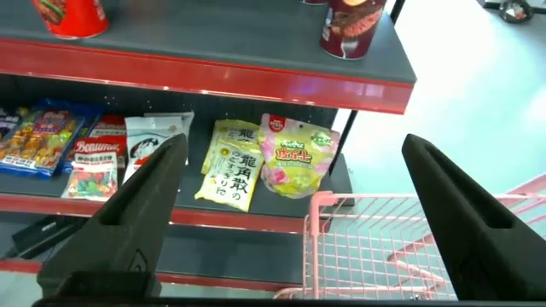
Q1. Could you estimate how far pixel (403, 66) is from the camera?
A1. 14.5 inches

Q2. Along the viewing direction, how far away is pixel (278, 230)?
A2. 27.2 inches

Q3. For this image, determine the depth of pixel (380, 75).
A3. 13.8 inches

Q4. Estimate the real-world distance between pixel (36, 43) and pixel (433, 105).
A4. 81.7 inches

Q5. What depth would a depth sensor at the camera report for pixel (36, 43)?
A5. 13.0 inches

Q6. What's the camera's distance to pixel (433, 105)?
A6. 74.1 inches

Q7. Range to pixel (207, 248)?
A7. 39.8 inches

